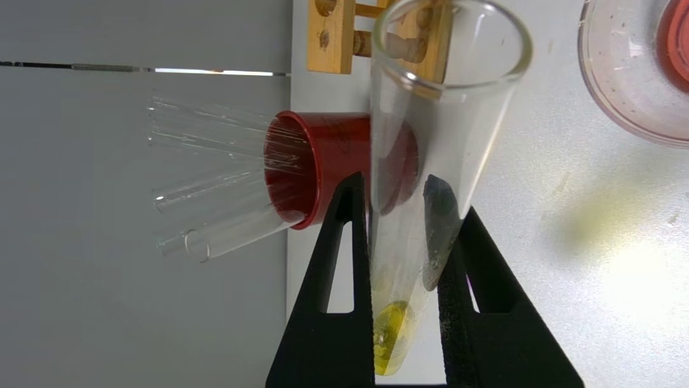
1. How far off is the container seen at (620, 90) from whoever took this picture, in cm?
16.7cm
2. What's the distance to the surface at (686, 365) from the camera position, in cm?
18.0cm
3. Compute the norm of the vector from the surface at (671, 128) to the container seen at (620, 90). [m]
0.029m
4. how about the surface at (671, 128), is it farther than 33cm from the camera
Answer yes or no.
no
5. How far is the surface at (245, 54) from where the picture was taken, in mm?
422mm
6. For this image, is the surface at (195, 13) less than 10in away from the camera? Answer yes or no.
no
